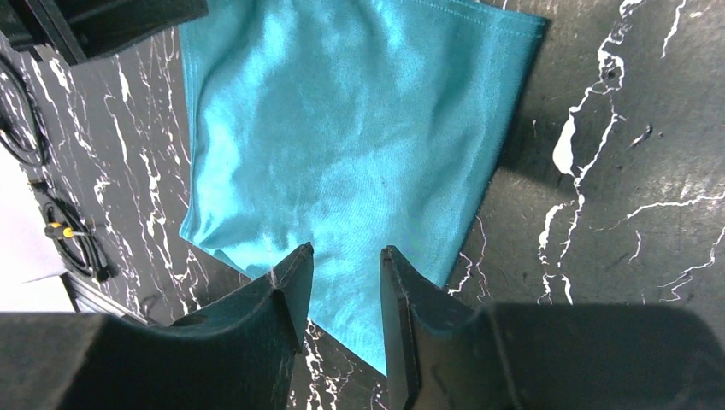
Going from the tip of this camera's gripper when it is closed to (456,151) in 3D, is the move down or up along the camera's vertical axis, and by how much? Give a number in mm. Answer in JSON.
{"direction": "up", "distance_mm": 47}

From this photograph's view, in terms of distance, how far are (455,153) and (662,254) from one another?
10.4 cm

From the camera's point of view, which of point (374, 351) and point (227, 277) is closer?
point (374, 351)

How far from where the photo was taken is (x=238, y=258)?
327 millimetres

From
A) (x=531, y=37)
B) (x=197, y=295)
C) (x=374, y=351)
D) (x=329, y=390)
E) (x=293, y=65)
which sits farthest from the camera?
(x=197, y=295)

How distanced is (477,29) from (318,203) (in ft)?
0.50

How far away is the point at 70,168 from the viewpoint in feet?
1.58

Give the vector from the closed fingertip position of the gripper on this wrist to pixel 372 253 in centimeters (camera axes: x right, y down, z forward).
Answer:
(1.4, 1.3, 10.7)

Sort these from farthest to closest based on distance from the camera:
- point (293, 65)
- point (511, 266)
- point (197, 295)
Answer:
1. point (197, 295)
2. point (293, 65)
3. point (511, 266)

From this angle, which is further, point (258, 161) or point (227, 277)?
point (227, 277)

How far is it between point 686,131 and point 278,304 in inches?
6.60

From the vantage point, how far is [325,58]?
215 millimetres

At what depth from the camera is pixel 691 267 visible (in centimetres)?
16.2

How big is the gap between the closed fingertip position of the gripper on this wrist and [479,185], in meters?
0.09

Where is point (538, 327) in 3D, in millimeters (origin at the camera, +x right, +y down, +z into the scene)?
(15, 10, 32)

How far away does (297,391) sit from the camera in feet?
1.29

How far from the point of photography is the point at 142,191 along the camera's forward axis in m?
0.40

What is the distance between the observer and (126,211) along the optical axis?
1.444 ft

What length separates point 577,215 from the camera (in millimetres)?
179

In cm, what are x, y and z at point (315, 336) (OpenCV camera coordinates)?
(-4.3, 11.5, 33.5)

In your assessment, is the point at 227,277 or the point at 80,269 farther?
the point at 80,269

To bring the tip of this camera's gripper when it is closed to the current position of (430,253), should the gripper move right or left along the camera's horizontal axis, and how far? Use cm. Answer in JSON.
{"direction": "right", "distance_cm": 4.9}

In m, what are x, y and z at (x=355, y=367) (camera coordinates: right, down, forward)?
(-0.007, 0.138, 0.322)

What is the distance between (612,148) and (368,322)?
191 millimetres

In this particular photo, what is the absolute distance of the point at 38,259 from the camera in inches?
25.22

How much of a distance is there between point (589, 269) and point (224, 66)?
261mm

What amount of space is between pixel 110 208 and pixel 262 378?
0.49 metres
